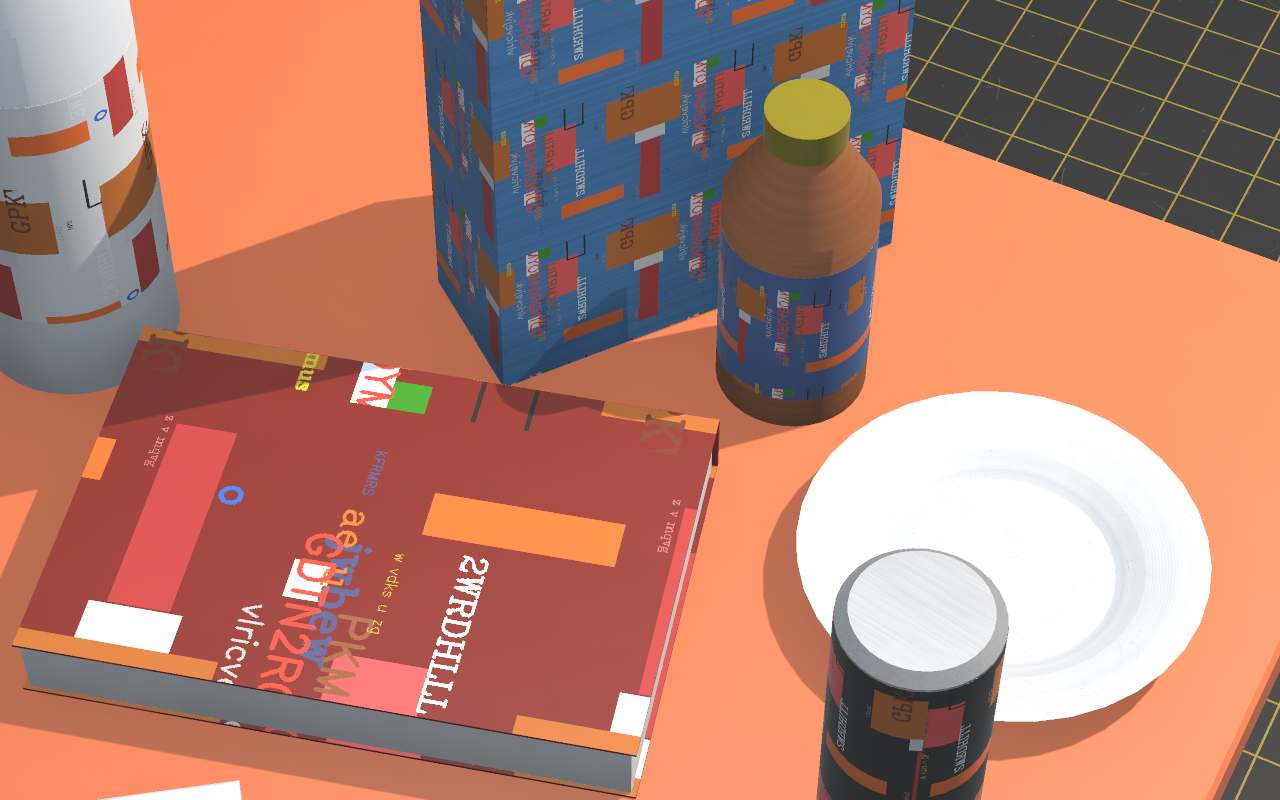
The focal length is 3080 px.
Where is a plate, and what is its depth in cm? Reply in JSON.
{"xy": [1034, 527], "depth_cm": 111.3}
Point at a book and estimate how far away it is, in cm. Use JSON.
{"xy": [377, 560], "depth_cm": 107.4}
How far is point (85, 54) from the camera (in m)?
1.04
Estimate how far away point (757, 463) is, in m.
1.14
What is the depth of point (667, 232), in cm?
113.8
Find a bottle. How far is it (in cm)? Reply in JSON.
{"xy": [797, 261], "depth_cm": 107.9}
